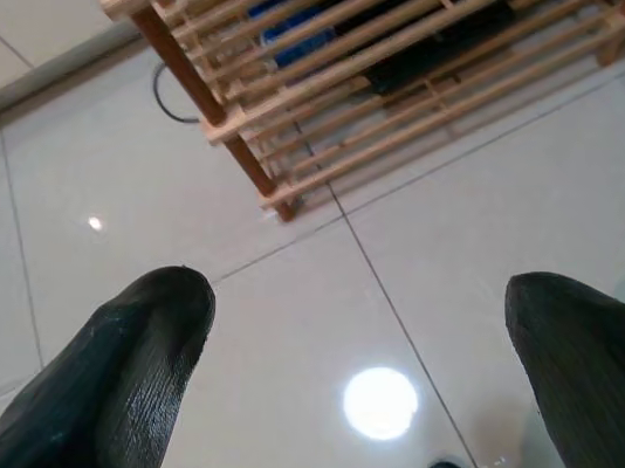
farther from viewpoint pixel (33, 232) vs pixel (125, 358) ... pixel (33, 232)
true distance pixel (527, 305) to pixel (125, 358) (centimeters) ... 7.2
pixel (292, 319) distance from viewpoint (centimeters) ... 73.4
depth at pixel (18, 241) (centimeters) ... 91.3
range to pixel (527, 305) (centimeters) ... 9.2
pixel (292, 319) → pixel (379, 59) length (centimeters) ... 39.6
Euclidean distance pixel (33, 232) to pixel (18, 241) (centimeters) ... 3.5
